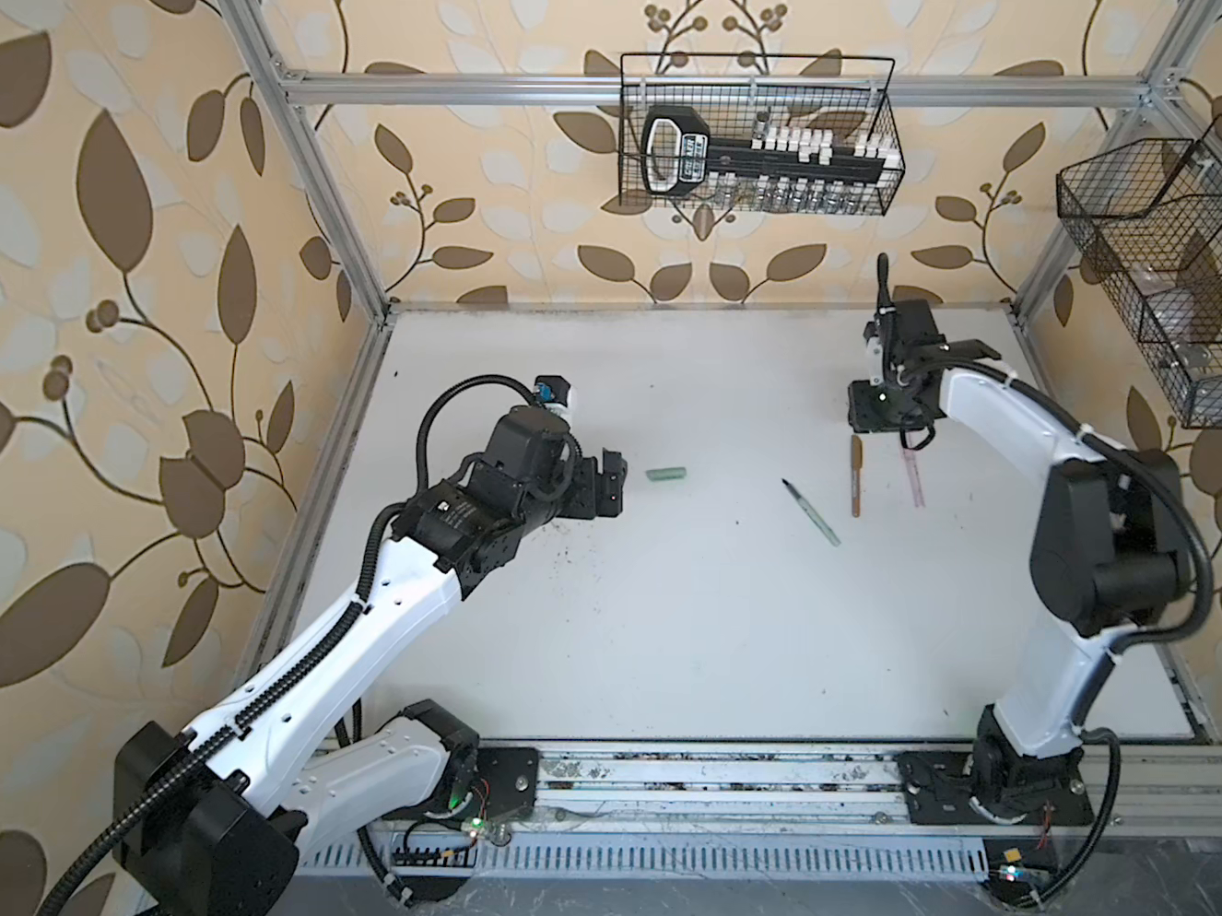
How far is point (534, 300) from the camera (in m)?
1.259
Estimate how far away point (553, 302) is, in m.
1.259
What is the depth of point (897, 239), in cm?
114.2
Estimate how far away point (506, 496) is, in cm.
57.4
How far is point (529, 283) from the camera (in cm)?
122.3
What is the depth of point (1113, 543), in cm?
50.1
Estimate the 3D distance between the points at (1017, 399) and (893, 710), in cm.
42.9
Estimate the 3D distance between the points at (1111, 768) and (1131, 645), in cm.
28.3
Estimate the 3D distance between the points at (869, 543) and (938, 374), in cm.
34.4
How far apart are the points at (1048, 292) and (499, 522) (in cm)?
107.7
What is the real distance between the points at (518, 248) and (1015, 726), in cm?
95.8
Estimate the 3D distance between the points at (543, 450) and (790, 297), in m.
0.772
